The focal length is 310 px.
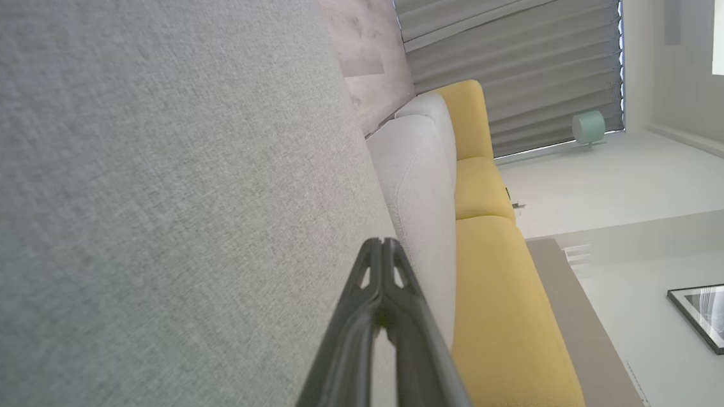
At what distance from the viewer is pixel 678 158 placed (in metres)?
2.224

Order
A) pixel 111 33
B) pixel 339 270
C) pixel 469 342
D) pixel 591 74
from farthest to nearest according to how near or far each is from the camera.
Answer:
pixel 591 74 → pixel 469 342 → pixel 339 270 → pixel 111 33

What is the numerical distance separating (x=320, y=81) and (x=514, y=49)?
356.3cm

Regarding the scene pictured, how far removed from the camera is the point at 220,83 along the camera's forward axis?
178mm

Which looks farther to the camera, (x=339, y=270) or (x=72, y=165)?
(x=339, y=270)

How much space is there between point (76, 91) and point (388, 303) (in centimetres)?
13.2

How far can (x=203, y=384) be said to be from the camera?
13.2 cm

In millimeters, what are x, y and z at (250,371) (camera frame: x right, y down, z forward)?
(-56, 85, 154)

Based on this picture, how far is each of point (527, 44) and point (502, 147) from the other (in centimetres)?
105.0

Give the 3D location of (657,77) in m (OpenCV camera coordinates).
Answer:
(2.888, -1.245, 2.841)

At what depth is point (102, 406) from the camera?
10.0 cm

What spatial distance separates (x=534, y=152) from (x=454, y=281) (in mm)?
2897

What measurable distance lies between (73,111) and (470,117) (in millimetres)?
2864

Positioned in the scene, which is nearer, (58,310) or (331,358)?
(331,358)

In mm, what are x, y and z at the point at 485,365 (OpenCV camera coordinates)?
(346, 456, 824)

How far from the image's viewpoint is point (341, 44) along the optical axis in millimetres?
1522

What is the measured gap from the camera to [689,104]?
2458 mm

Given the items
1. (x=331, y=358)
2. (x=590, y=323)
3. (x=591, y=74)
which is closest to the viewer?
(x=331, y=358)

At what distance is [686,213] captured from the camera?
159.7cm

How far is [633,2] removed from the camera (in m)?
2.718

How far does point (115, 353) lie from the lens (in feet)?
0.352

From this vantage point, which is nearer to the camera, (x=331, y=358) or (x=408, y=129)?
(x=331, y=358)

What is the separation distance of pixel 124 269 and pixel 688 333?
2018 mm
